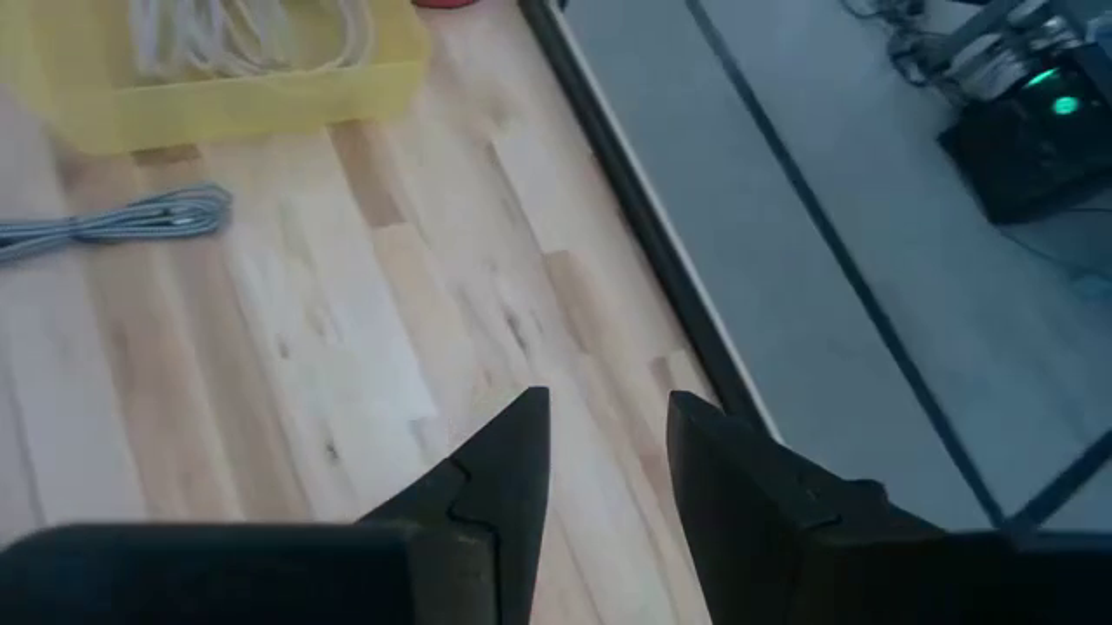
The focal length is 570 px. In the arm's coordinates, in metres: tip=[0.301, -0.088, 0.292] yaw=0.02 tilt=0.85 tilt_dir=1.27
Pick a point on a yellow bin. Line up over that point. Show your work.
Yellow bin: at (117, 111)
Going straight down, the gripper lands at: (413, 525)
Error right in the picture ≈ -0.216 m
Error up in the picture ≈ 0.235 m
Picture right, in the arm's axes = (cos(yaw), sin(yaw)) = (cos(0.02), sin(0.02)) = (1.000, 0.020)
Picture up, in the arm's axes = (-sin(yaw), cos(yaw)) = (-0.020, 1.000)
Move = error right × picture right + error up × picture up = -0.216 × (1.000, 0.020) + 0.235 × (-0.020, 1.000) = (-0.221, 0.231) m
Target = tip + move = (0.301, -0.088) + (-0.221, 0.231) = (0.080, 0.143) m
Length of the move = √((-0.221)² + 0.231²) = 0.320 m
Lined up before moving (within 0.02 m)? 0.320 ≥ 0.02, so no
